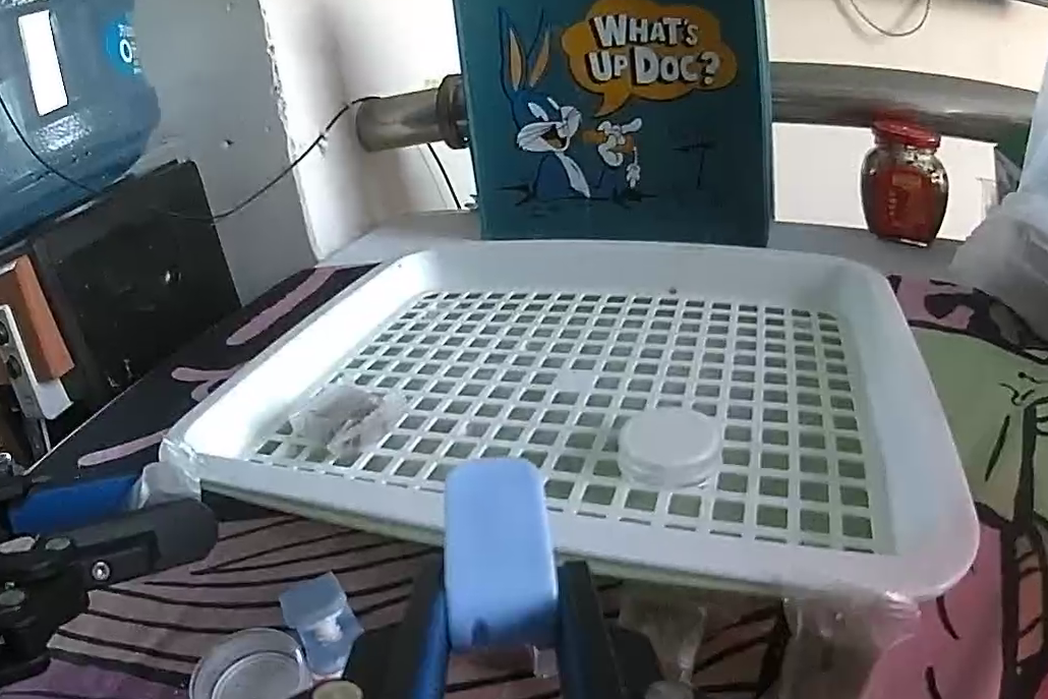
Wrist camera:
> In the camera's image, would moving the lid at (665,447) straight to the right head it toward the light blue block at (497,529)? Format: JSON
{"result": "no"}
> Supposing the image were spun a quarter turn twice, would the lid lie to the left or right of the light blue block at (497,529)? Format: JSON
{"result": "left"}
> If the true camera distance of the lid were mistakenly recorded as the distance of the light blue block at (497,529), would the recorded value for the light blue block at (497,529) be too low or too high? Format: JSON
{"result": "too high"}
